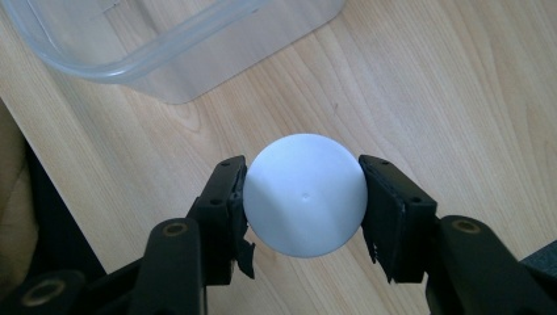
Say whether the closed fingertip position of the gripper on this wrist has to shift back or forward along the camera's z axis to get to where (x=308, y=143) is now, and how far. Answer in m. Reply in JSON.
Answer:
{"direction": "back", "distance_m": 0.022}

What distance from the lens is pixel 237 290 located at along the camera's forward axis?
0.224 metres

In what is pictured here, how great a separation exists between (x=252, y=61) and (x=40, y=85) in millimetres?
166

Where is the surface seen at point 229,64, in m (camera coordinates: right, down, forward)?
(-0.033, -0.063, 0.193)

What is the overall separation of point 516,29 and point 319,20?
159mm

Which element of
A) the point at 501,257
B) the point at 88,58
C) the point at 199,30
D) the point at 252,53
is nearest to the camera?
the point at 501,257

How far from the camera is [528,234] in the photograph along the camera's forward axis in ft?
0.745

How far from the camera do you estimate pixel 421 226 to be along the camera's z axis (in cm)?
7.0

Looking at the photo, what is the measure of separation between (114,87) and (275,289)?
0.659ft

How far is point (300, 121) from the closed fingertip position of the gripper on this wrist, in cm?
11.6

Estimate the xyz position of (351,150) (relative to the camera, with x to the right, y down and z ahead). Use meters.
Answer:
(0.058, -0.006, 0.223)

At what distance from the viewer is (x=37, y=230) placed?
0.280 meters

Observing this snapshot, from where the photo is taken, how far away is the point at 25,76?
8.58 inches

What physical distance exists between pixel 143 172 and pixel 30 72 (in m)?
0.116

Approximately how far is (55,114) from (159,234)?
0.708 ft

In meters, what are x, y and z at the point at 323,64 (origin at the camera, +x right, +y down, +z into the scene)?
(0.036, -0.073, 0.222)

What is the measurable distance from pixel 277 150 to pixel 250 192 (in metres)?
0.016

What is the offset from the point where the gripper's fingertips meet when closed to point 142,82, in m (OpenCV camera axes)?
(-0.084, -0.051, 0.045)

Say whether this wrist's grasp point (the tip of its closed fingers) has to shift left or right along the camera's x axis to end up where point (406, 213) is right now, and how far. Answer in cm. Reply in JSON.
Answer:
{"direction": "right", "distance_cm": 2.2}

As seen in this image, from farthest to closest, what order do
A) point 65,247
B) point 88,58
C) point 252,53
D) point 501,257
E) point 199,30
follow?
point 65,247 → point 88,58 → point 252,53 → point 199,30 → point 501,257

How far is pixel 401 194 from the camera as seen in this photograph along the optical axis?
0.240 ft

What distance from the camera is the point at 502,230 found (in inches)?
8.92

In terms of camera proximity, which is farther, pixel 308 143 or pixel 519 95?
pixel 519 95

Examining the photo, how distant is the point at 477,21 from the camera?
22.3 centimetres

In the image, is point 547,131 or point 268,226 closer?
point 268,226

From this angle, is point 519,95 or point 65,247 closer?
point 519,95

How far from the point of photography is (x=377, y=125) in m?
0.223
